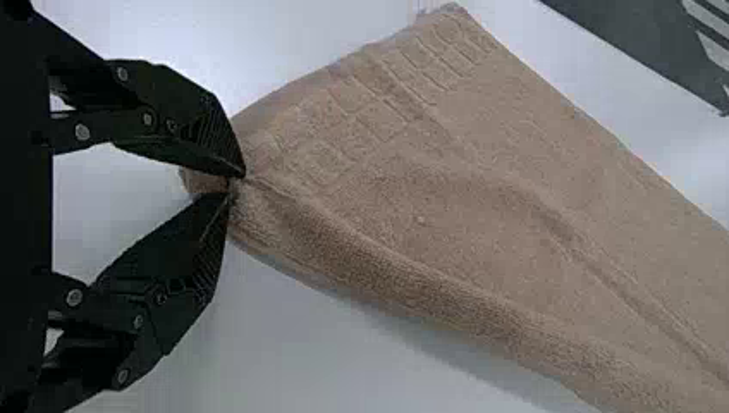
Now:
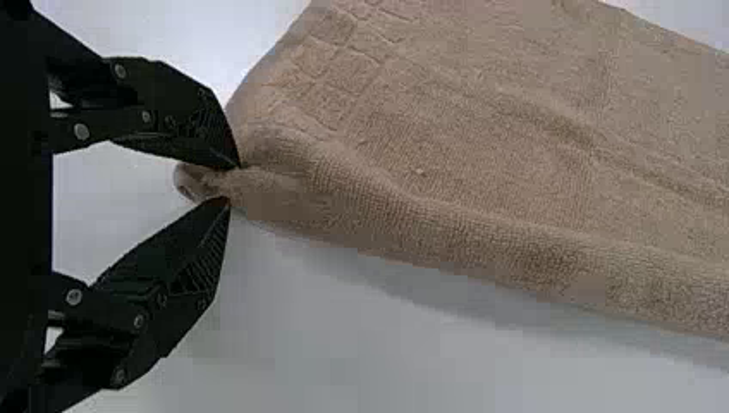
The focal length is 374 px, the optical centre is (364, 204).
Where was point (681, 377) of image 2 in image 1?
out of view
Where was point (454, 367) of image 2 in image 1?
out of view
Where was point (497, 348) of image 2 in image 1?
out of view
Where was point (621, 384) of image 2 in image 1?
out of view
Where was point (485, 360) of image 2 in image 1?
out of view
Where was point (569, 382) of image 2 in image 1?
out of view
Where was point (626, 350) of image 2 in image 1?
out of view
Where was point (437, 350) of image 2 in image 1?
out of view
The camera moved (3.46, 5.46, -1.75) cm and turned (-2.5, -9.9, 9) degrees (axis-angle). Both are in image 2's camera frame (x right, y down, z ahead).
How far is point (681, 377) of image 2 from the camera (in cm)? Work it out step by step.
In image 1: out of view, so can't triangulate
Depth by eye ≈ 19.7 cm
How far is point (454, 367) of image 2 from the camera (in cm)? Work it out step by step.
In image 1: out of view, so can't triangulate
Depth by eye ≈ 18.7 cm
